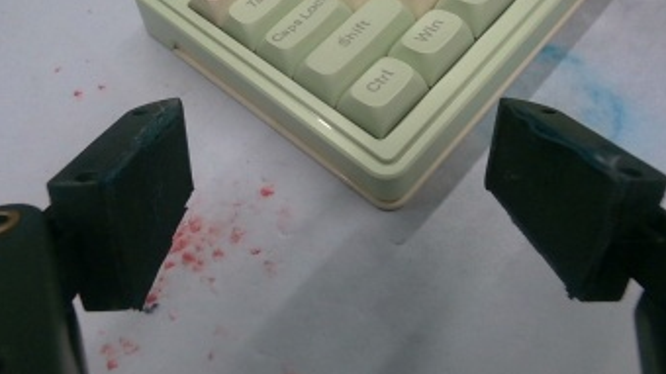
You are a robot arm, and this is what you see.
Question: From this photo, how wide is the Ctrl key located at x=388, y=91 (centimeters)?
Answer: 2.2 cm

Question: Compute the norm of the vector from the Ctrl key located at x=388, y=91 to the keyboard located at x=365, y=24. (in centimeters)
Answer: 2.7 cm

